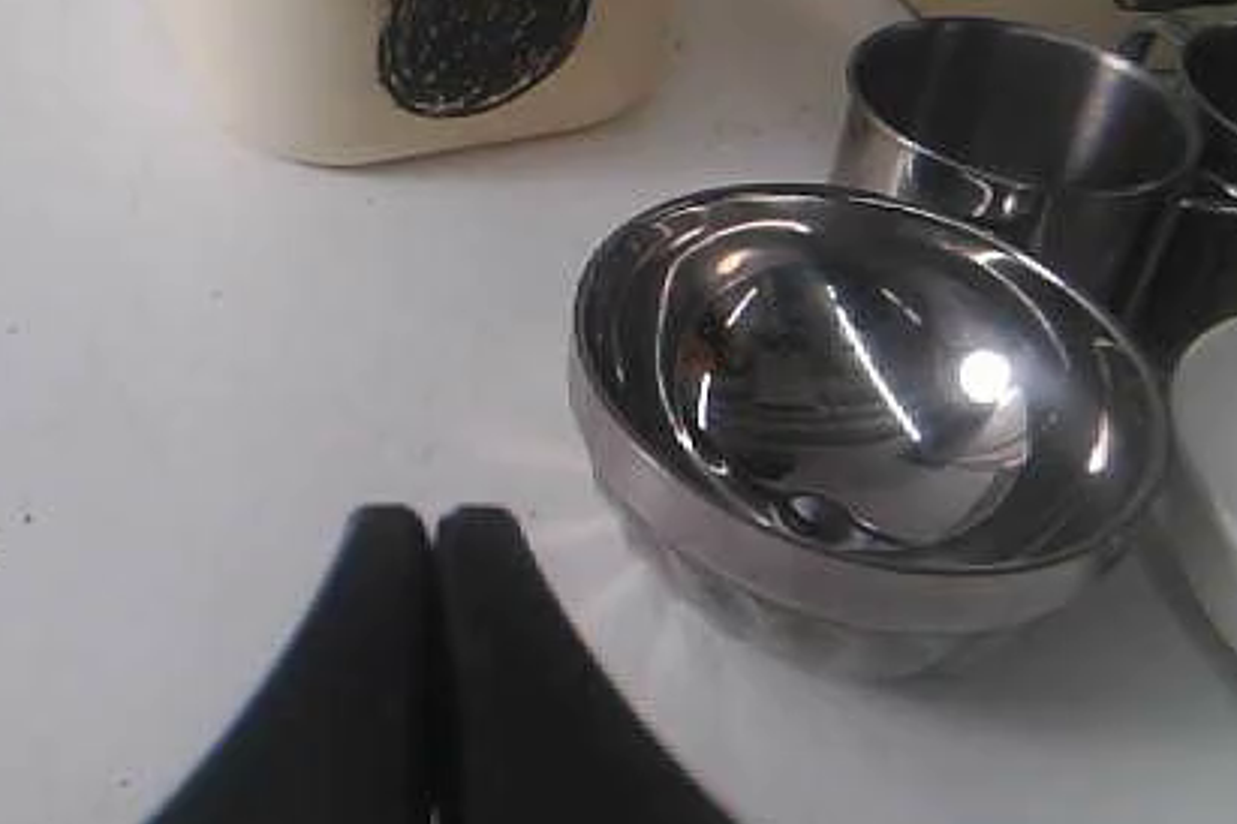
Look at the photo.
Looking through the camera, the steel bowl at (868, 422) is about 31.1 centimetres away.
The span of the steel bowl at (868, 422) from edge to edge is 11.3 centimetres.
